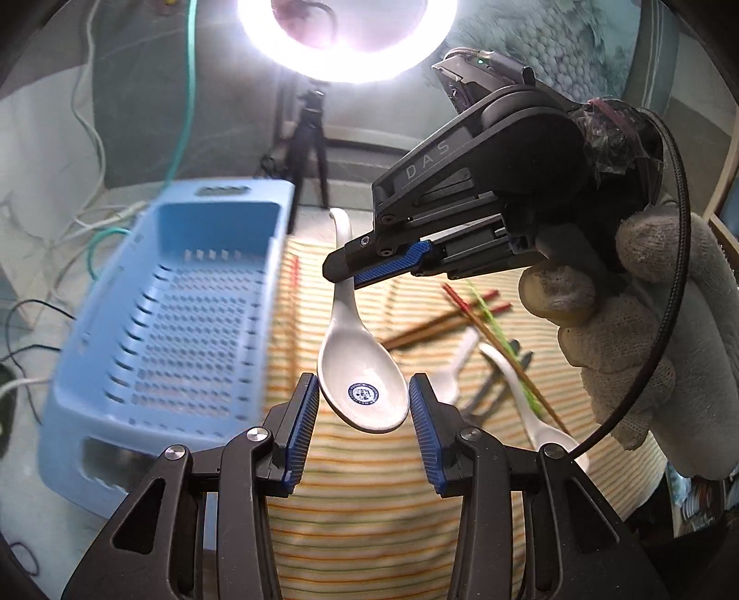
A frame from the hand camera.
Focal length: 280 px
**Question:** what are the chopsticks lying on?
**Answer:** the striped cloth

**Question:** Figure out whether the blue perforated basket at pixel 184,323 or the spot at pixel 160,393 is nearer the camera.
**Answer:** I'd say the spot at pixel 160,393.

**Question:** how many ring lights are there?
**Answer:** there's one ring light.

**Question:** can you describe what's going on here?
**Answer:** a gripper worn on a gloved hand is holding up a white spoon, with another gripper's jaws close to it at the front. behind them is a striped cloth with more utensils and chopsticks scattered on it, plus a light blue plastic basket on the left. a bright light shines from the back.

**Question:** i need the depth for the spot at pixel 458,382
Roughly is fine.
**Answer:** About 24 centimetres.

